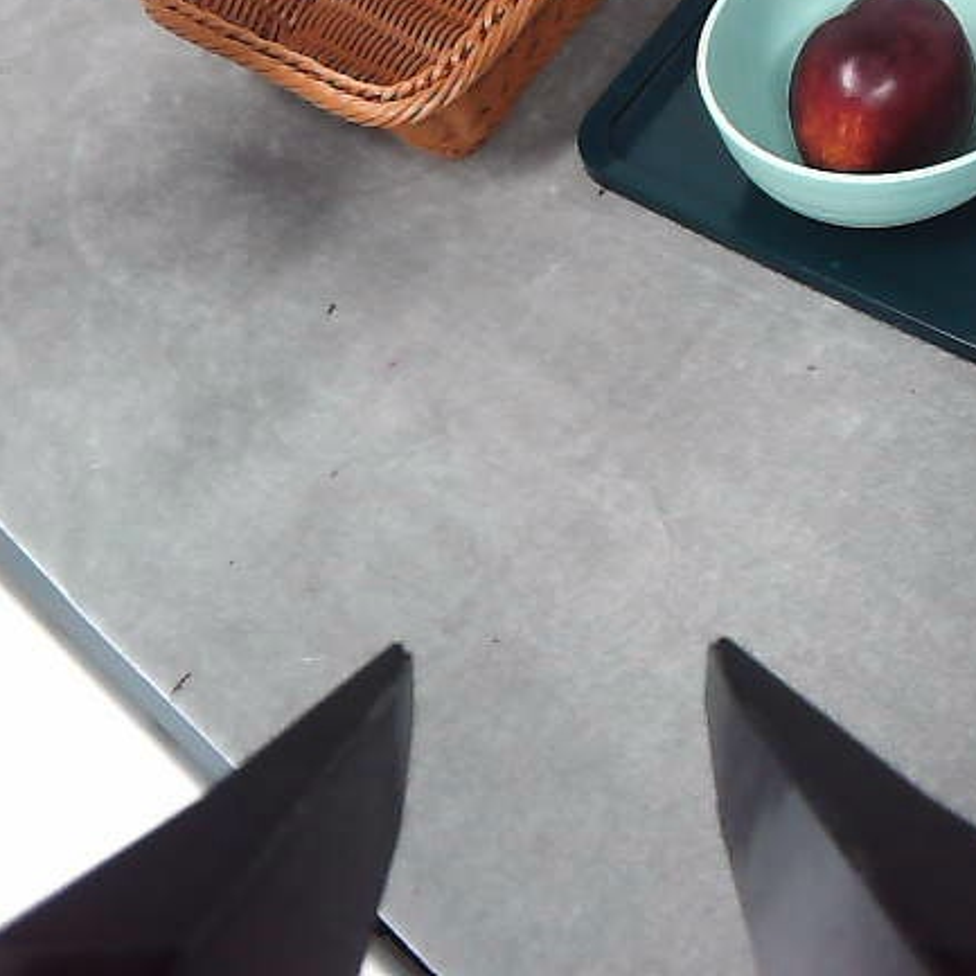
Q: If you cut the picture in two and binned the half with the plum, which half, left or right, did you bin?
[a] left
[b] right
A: [b]
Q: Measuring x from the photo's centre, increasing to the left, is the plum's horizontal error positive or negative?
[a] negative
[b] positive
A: [a]
